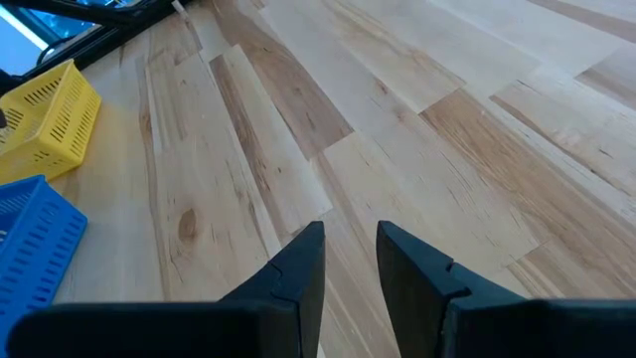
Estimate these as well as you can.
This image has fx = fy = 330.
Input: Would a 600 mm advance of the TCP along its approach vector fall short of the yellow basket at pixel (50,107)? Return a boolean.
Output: false
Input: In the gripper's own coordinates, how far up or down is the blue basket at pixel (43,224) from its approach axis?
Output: down by 71 mm
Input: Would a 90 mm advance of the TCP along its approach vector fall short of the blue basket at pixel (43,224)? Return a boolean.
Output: true
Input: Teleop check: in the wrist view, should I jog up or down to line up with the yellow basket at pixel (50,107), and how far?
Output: up by 6 mm
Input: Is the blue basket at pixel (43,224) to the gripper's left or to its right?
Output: left
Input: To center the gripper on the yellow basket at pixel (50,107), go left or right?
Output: left
